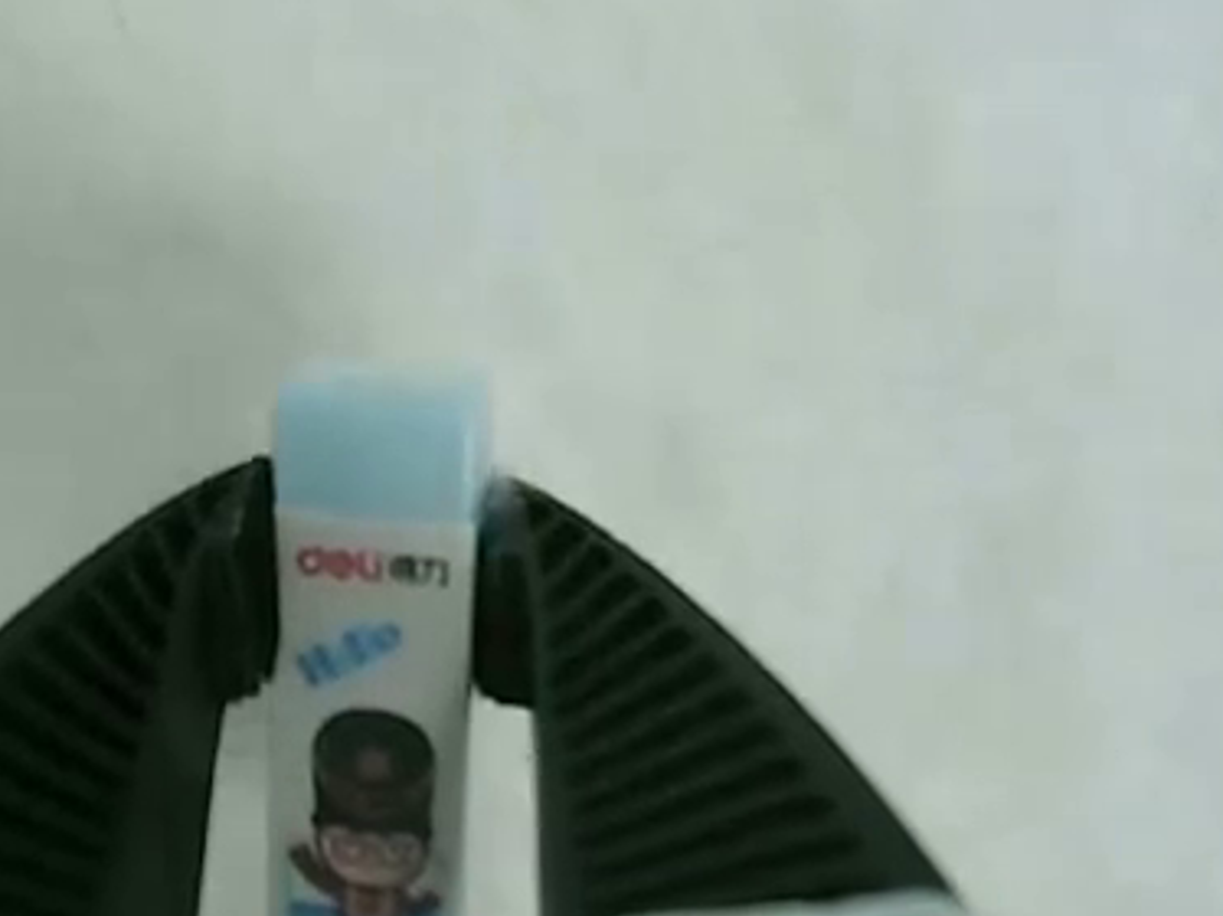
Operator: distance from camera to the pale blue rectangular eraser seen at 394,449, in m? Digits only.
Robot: 0.129
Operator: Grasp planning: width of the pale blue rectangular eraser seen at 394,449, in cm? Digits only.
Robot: 1.3
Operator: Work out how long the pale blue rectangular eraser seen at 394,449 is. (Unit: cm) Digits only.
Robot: 1.9
